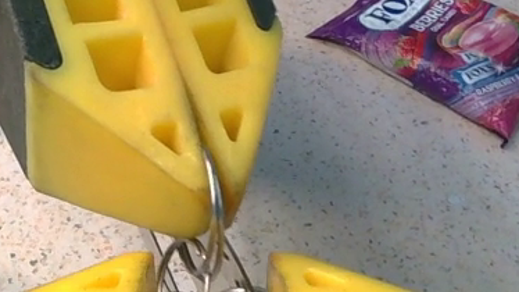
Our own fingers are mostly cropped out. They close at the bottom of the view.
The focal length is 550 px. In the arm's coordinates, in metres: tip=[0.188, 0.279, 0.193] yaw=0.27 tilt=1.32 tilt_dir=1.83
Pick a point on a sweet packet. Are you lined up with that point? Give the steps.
Sweet packet: pixel (471, 54)
Going straight down, the gripper lands at: (211, 280)
Gap right in the picture: about 0.197 m
Gap up in the picture: about 0.258 m
Picture right, in the arm's axes = (cos(yaw), sin(yaw)) = (cos(0.27), sin(0.27)) = (0.964, 0.267)
Picture up, in the arm's axes = (-sin(yaw), cos(yaw)) = (-0.267, 0.964)
Move = gap right * picture right + gap up * picture up = 0.197 * (0.964, 0.267) + 0.258 * (-0.267, 0.964) = (0.121, 0.301) m
Target = tip + move = (0.188, 0.279) + (0.121, 0.301) = (0.309, 0.580) m
Distance to move = sqrt(0.121^2 + 0.301^2) = 0.324 m
Lined up (within 0.02 m)? 0.324 >= 0.02, so no
